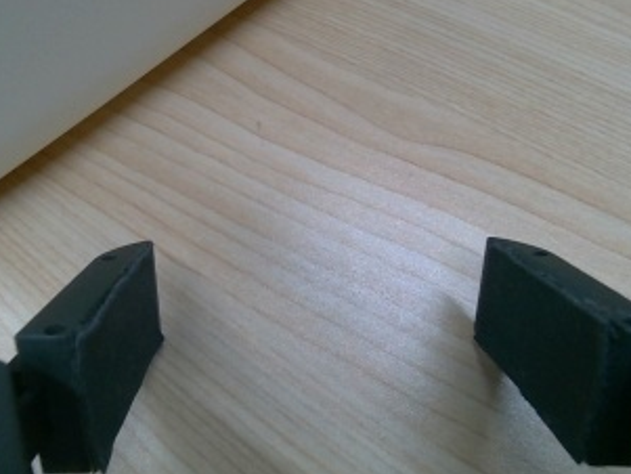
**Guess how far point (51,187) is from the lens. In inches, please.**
4.9

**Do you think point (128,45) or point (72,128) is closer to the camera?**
point (128,45)

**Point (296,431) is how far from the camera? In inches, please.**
3.9

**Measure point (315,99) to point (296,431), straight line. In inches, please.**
4.0

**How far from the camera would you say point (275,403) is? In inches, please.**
4.0

